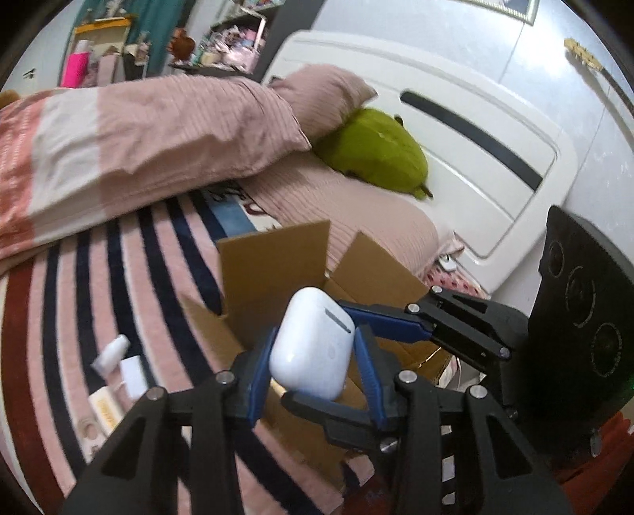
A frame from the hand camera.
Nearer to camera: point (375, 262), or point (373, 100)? point (375, 262)
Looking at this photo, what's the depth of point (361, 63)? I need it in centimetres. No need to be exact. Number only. 69
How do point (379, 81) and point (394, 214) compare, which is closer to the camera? point (394, 214)
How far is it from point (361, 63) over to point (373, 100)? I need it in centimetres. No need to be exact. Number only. 20
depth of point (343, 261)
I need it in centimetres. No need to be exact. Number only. 27
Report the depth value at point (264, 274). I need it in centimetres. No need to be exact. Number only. 22
